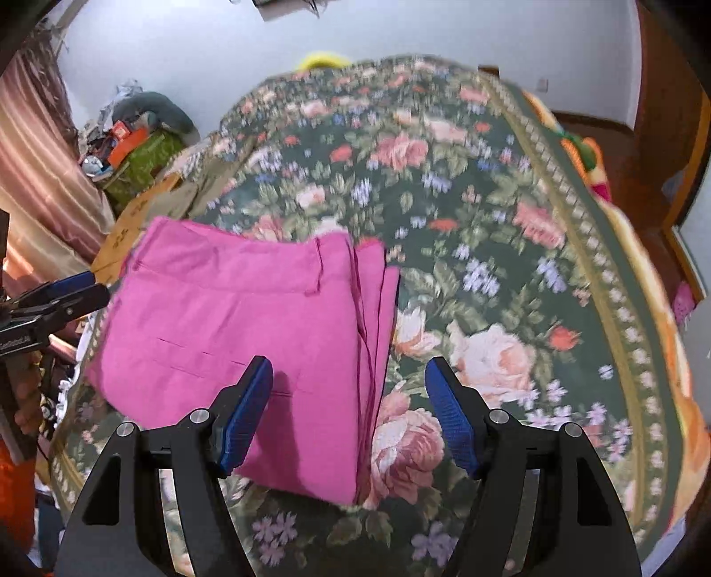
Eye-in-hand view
camera range to the spot at (273,69)	107.4 cm.
the spot at (361,363) distance from the spot at (487,95)	44.5 cm.
the spot at (361,363) depth value	14.0 cm.
the spot at (487,95) or the spot at (225,452) in front	The spot at (225,452).
depth reading for the spot at (420,397)	13.3 cm.
est. distance the spot at (225,452) to the spot at (420,397)	10.2 cm.
the spot at (498,387) z-depth	13.1 cm.
Euclidean distance the spot at (273,69) to the spot at (498,387)	165.8 cm.
